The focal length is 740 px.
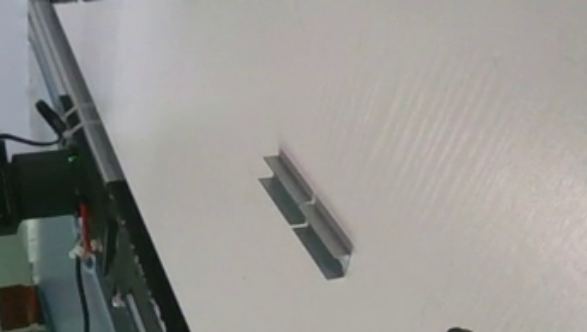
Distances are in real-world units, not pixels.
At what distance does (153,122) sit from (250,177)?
15.9 cm

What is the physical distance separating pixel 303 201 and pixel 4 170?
16.36 inches

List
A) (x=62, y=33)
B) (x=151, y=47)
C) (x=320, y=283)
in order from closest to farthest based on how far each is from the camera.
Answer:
(x=320, y=283), (x=151, y=47), (x=62, y=33)

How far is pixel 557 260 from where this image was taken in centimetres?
19.8

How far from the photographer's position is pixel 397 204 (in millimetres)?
260

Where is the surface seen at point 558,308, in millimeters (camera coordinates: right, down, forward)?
(71, 39, 198)

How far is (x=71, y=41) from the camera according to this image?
70.8cm

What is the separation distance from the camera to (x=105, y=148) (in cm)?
65.4

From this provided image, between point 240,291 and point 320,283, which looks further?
point 240,291

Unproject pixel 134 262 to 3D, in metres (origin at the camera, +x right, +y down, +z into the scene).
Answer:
(-0.129, 0.078, 0.581)

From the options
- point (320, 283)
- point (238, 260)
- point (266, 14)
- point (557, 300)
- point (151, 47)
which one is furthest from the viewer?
point (151, 47)

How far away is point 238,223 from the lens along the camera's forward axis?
0.39 meters

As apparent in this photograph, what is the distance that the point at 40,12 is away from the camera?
838mm

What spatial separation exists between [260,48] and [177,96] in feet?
0.41

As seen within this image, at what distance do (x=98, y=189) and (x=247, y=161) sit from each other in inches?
12.38

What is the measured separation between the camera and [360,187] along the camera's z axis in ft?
0.92

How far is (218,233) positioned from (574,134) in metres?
0.26

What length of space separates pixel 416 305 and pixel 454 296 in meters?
0.02

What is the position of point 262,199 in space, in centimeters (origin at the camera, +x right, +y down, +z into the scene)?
(-1.6, 1.7, 36.1)

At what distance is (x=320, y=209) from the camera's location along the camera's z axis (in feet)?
1.02

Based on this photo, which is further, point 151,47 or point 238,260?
point 151,47

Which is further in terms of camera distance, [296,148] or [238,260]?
[238,260]

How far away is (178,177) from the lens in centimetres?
46.8
